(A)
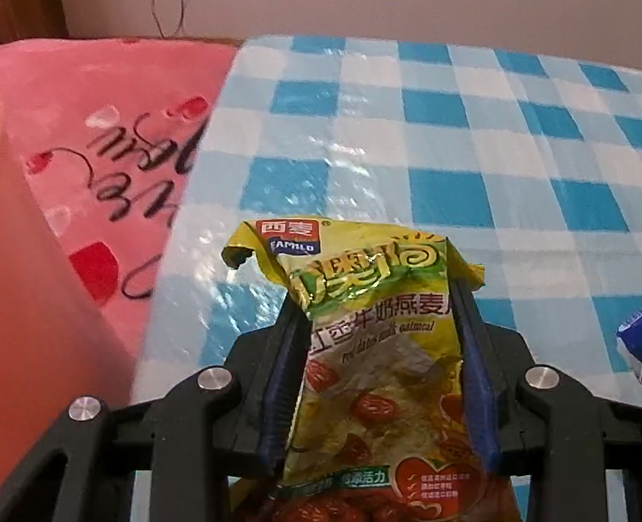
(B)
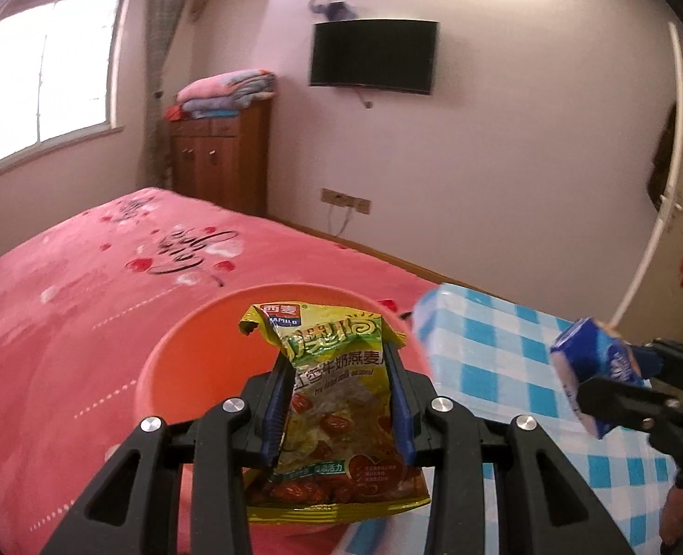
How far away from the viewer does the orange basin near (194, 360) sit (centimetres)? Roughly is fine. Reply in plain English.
Somewhere near 22 centimetres.
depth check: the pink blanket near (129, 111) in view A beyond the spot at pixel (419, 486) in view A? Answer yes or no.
yes
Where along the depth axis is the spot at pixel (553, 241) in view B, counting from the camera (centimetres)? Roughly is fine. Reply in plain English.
About 121 centimetres.
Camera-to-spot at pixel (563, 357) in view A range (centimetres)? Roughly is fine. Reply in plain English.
It's 22 centimetres away.
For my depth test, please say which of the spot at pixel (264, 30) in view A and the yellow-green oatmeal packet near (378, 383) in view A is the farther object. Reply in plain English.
The spot at pixel (264, 30) in view A is farther.
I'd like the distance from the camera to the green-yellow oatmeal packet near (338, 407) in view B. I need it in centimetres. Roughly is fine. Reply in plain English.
Roughly 10 centimetres.
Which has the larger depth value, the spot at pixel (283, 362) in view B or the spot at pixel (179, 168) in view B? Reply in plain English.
That's the spot at pixel (179, 168) in view B.
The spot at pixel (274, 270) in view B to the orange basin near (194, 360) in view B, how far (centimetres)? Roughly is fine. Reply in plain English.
The distance is about 49 centimetres.
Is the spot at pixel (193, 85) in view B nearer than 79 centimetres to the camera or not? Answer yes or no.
no
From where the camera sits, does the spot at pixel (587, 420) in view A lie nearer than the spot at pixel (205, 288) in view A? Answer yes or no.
yes
